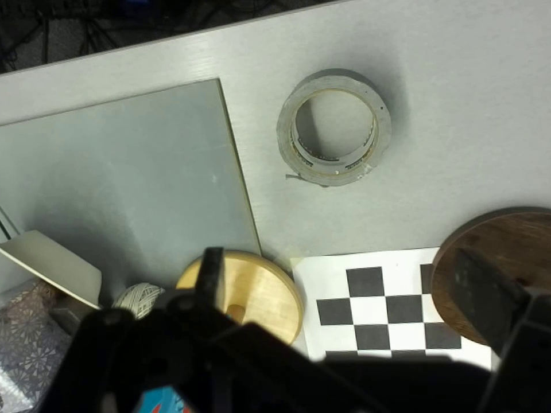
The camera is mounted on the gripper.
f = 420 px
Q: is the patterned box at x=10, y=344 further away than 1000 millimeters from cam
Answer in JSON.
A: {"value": false}
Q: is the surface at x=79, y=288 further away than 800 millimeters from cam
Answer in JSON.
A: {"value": false}
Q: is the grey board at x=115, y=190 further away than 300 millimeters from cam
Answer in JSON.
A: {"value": true}
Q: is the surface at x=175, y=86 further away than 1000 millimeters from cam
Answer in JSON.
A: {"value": false}
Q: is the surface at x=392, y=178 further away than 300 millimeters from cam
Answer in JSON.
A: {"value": true}
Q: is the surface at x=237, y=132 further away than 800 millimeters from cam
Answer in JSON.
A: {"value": false}
